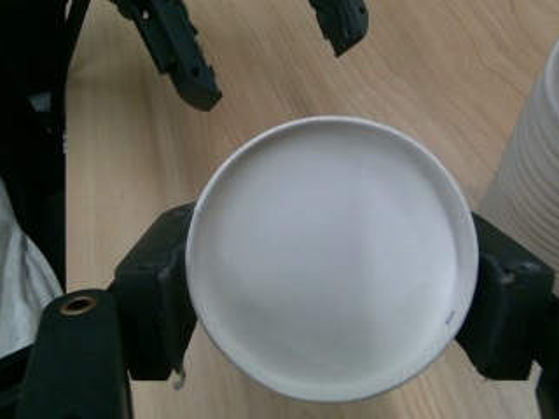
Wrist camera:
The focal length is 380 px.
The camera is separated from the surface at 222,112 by 28.3 centimeters.
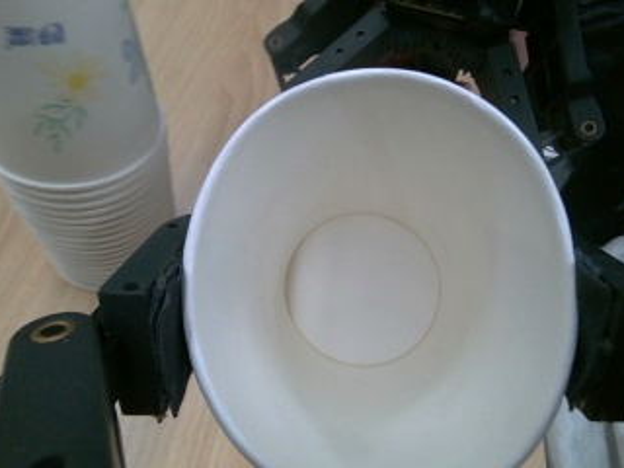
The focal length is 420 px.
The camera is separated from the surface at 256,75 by 36.3 centimeters.
